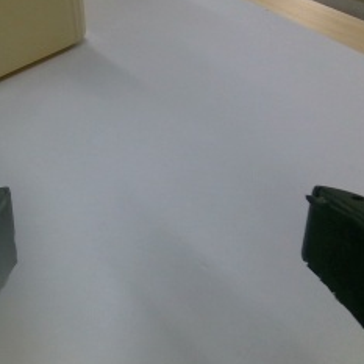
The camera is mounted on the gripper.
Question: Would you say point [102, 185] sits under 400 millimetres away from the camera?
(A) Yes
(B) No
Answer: A

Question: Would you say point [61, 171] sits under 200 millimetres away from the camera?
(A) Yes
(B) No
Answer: B

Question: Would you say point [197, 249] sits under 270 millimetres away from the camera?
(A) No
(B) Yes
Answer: B

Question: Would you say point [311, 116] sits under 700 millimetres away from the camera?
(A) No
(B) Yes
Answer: B

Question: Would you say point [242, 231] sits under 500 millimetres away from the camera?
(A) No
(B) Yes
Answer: B

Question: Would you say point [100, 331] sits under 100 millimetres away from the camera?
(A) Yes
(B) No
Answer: B

